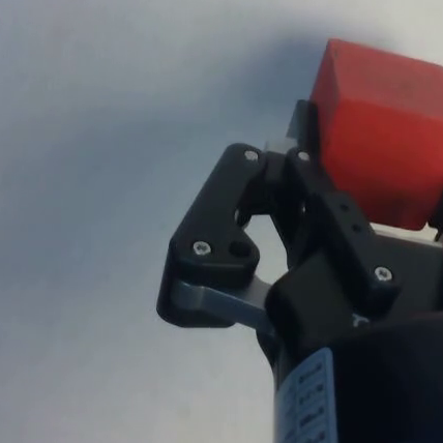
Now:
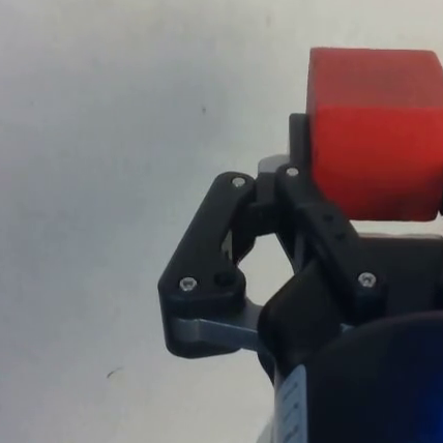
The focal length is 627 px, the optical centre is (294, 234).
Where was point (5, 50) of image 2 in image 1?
hidden
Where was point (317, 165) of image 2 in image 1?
moved
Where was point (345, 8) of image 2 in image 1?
out of view
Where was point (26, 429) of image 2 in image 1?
out of view
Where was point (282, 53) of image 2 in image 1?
out of view
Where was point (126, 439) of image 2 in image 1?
out of view
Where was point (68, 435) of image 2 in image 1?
out of view
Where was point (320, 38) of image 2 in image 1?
out of view
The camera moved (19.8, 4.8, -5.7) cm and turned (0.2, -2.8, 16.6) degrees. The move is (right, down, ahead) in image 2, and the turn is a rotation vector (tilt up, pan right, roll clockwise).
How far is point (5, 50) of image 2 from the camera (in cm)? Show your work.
Match in image 1: hidden, so can't triangulate
Estimated depth ≈ 36.2 cm
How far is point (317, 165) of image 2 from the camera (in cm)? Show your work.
Match in image 1: it moved, so can't triangulate
Estimated depth ≈ 19.0 cm
